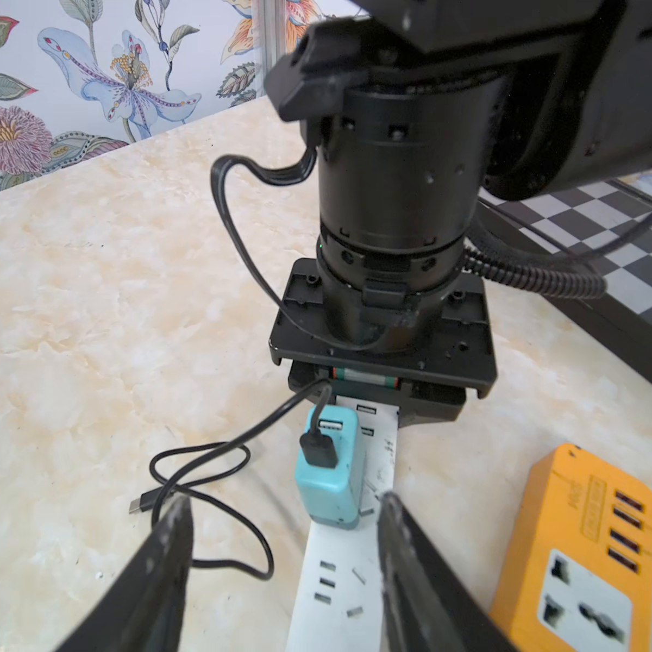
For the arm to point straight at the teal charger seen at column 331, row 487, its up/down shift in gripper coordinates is 51 mm down.
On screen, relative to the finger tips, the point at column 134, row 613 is lower.
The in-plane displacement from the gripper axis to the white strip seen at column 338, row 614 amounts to 24 mm right and 101 mm down.
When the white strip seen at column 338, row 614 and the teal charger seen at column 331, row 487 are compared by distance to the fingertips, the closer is the teal charger.
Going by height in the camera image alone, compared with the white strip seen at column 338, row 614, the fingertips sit higher.
